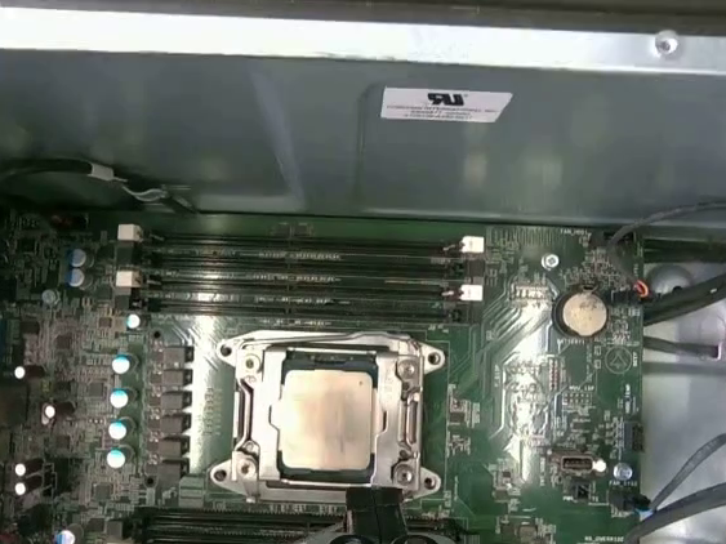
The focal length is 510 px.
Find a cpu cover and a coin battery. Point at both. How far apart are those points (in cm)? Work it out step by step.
Cpu cover: pixel (267, 418), depth ≈ 22.3 cm
Coin battery: pixel (578, 311), depth ≈ 22.7 cm
Gap across the image ≈ 14.5 cm
Depth gap = 22.7 - 22.3 = 0.4 cm
Distance = sqrt(gap across the image^2 + depth gap^2) = sqrt(14.5^2 + 0.4^2) = 14.5 cm
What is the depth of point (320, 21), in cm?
8.6
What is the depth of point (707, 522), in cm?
24.0
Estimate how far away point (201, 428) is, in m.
0.230
